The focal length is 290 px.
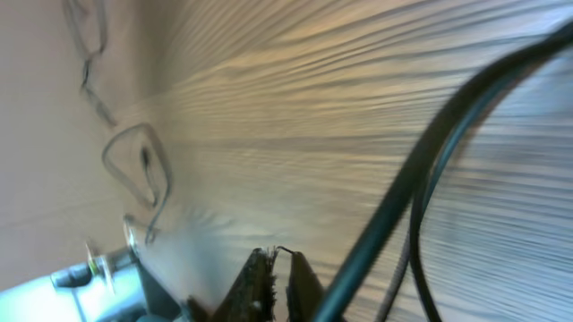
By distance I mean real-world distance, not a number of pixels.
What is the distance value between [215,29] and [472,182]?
0.241 metres

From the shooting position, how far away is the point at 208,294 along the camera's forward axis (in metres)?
0.451

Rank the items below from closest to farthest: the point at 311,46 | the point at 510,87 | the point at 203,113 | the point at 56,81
the point at 510,87
the point at 311,46
the point at 203,113
the point at 56,81

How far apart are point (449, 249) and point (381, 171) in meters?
0.054

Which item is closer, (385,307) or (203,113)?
(385,307)

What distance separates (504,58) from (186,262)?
0.502 metres

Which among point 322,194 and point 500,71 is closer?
point 500,71

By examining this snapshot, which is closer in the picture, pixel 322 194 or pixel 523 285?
pixel 523 285

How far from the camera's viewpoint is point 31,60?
26.84 inches

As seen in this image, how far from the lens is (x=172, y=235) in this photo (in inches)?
20.42

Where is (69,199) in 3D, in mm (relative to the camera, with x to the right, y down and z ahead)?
(-525, 98, 704)

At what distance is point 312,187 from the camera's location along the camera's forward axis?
0.219 meters

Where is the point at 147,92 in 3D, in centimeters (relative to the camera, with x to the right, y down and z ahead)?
(-21.1, -10.4, 44.6)

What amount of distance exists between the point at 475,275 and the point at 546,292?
0.086ft

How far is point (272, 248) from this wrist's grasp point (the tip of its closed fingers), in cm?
19.2

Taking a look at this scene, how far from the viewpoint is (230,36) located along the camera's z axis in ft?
0.828

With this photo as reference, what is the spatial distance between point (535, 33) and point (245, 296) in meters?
0.137

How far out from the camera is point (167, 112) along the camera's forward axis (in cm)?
39.9

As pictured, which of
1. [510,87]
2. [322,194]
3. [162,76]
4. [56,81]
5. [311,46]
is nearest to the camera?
[510,87]

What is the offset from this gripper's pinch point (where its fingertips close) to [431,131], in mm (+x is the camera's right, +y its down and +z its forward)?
(74, -49, 50)

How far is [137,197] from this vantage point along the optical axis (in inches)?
25.77

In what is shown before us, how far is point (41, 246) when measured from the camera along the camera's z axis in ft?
2.191

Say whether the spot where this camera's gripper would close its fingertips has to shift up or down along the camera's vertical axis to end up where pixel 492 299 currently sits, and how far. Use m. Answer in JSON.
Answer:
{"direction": "down", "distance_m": 0.034}

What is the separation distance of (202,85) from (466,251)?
0.274 meters

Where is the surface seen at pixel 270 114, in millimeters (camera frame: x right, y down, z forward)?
(-11, -36, 236)

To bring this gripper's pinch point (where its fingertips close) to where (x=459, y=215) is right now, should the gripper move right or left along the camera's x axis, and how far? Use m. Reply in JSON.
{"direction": "right", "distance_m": 0.088}

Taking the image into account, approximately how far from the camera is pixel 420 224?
16.1cm
